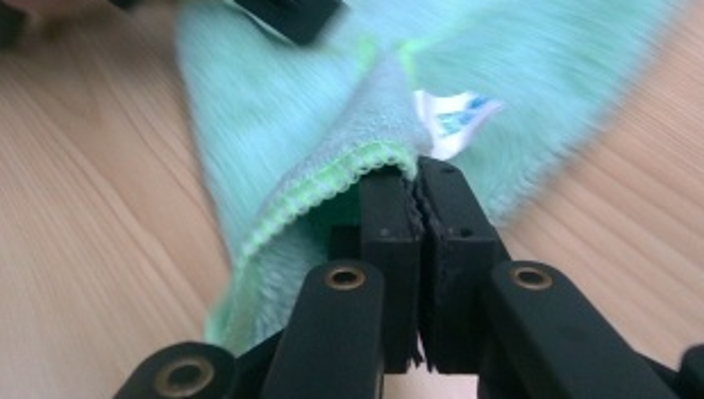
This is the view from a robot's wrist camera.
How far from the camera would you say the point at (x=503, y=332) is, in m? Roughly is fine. 0.07 m
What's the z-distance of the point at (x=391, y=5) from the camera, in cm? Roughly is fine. 22 cm
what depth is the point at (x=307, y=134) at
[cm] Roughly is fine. 18 cm
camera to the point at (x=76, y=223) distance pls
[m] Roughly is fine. 0.17 m
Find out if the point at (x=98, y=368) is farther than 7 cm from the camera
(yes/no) yes
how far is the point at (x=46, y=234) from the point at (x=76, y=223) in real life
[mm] 10 mm
